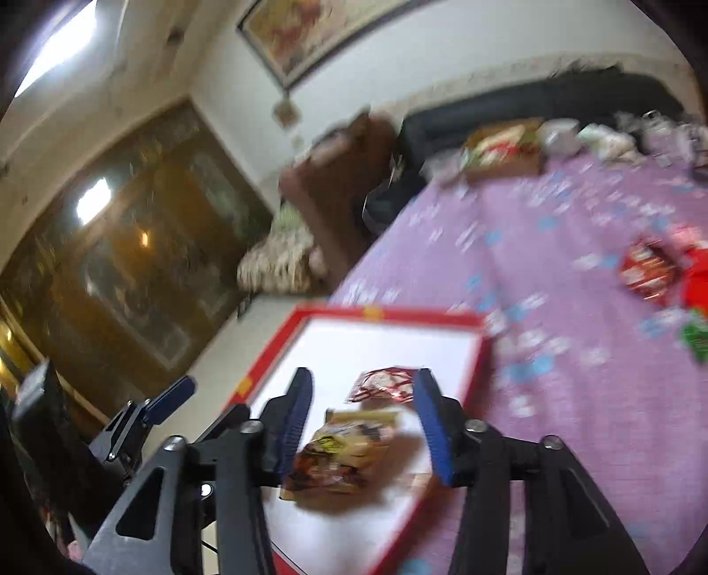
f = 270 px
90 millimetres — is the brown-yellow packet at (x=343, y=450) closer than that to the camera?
nope

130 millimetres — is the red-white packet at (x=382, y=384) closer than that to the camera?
nope

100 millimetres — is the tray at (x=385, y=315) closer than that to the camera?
nope

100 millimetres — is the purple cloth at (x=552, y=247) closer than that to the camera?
nope

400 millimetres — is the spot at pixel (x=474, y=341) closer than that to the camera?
yep

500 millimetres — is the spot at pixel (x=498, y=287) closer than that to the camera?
yep

